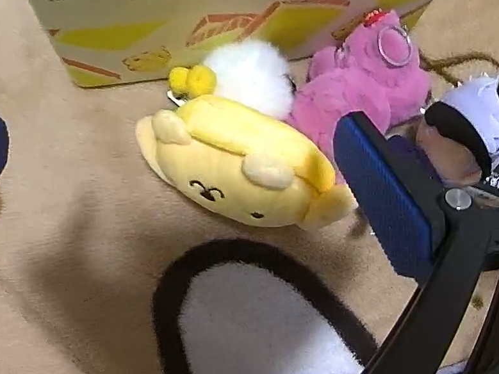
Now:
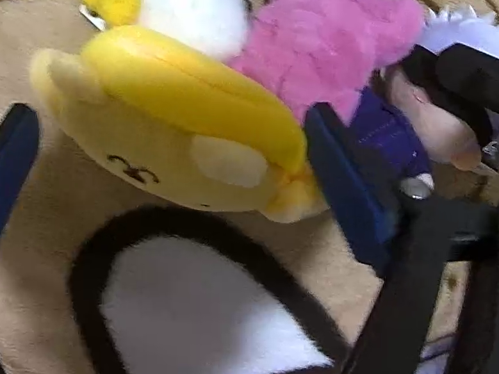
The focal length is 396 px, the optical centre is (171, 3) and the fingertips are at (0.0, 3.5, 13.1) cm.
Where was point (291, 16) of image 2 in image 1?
[323, 87]
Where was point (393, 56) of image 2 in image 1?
[405, 112]
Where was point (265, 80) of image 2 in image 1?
[307, 134]
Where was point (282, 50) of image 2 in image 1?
[318, 111]
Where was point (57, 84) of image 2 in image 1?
[155, 132]
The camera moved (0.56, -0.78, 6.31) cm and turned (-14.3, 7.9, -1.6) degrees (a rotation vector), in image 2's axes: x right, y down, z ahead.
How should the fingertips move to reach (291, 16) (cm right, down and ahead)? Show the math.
Match in image 1: (323, 87)
Lens distortion: too large to triangulate
Estimated depth ~ 13.9 cm
Right of the camera = (x - centre x) * depth / focal length = (291 - 171) * 13.9 / 396 = 4.2 cm
Down from the camera = (y - centre y) * depth / focal length = (16 - 3) * 13.9 / 396 = 0.5 cm
From the fingertips = (right, down, depth) - fingertips = (4.2, 0.5, 13.9) - (0.0, 3.5, 13.1) = (4.2, -3.0, 0.8) cm
Between the fingers? no
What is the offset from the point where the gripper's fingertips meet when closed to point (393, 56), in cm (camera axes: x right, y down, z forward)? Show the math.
Match in image 1: (405, 112)
Lens distortion: too large to triangulate
Estimated depth ~ 14.8 cm
Right of the camera ~ 9.4 cm
Down from the camera ~ 2.2 cm
From the fingertips = (right, down, depth) - fingertips = (9.4, 2.2, 14.8) - (0.0, 3.5, 13.1) = (9.4, -1.3, 1.7) cm
Between the fingers? no
